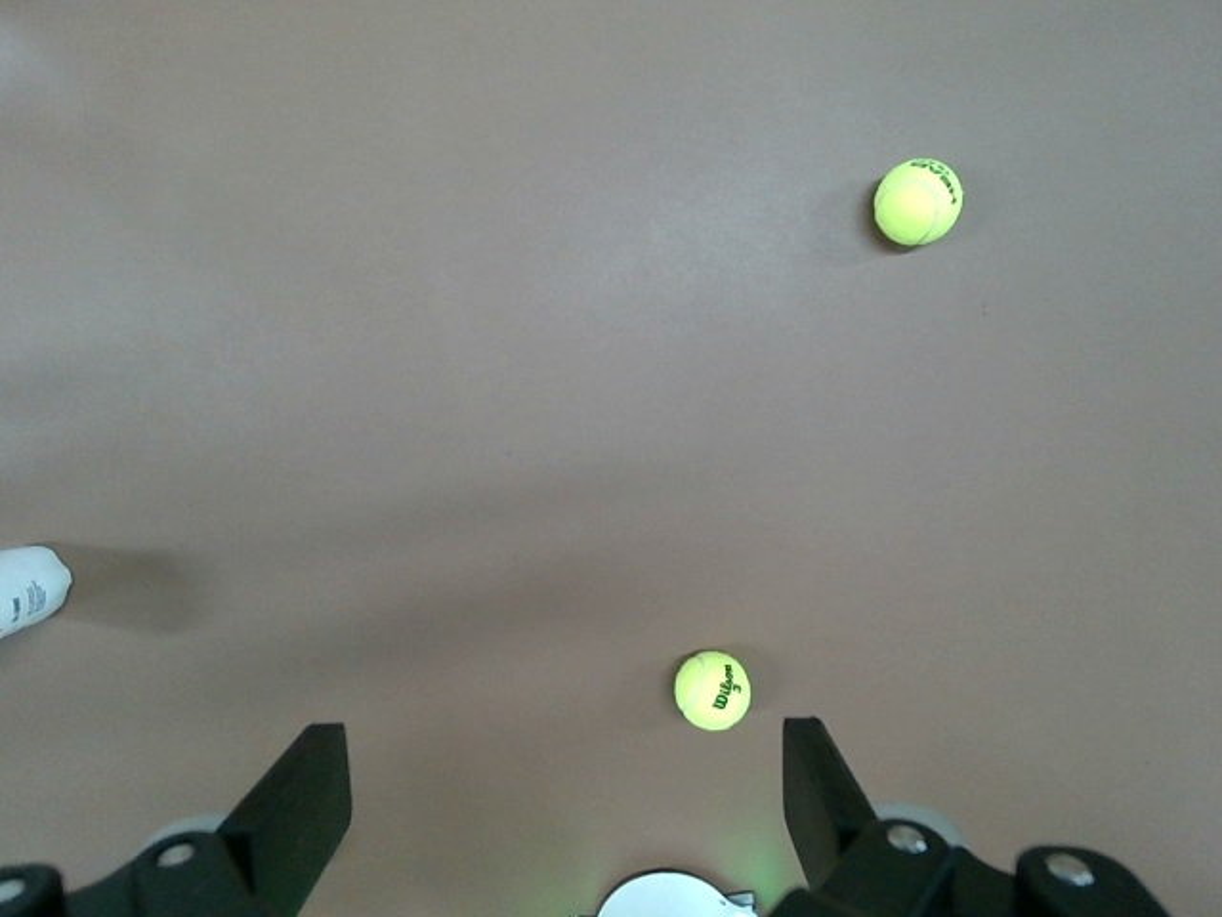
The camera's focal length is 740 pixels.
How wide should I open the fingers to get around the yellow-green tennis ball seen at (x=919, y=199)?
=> 6.4 centimeters
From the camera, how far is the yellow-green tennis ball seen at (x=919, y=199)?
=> 57.3 centimeters
